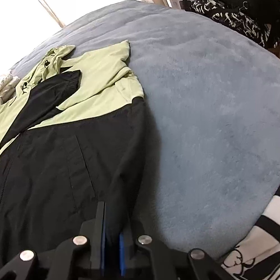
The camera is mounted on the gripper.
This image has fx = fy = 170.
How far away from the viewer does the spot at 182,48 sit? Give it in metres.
roughly 0.308 m
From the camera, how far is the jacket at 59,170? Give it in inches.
roughly 7.8 in
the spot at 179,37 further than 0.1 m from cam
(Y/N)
Y
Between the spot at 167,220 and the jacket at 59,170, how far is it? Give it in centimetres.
roughly 14.8 cm
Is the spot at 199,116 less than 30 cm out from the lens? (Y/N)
Y
